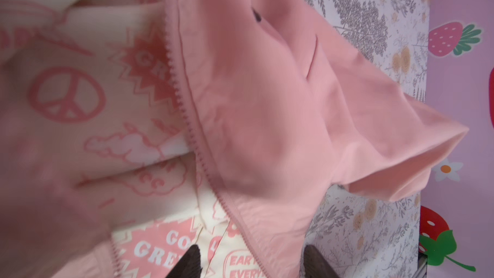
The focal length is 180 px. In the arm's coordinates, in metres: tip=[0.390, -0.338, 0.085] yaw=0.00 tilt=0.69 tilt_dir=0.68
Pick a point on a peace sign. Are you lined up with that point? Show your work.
Peace sign: at (66, 95)
Where the gripper would land if it went straight down: (213, 218)
Offset right in the picture ≈ -0.078 m
Offset up in the picture ≈ 0.078 m
Picture right, in the arm's axes = (cos(yaw), sin(yaw)) = (cos(0.00), sin(0.00)) = (1.000, 0.000)
Picture up, in the arm's axes = (-sin(yaw), cos(yaw)) = (0.000, 1.000)
Move = offset right × picture right + offset up × picture up = -0.078 × (1.000, 0.000) + 0.078 × (0.000, 1.000) = (-0.078, 0.078) m
New position = tip + move = (0.390, -0.338) + (-0.078, 0.078) = (0.312, -0.260) m
Distance to move = √((-0.078)² + 0.078²) = 0.110 m
Lined up (within 0.02 m)? 0.110 ≥ 0.02, so no
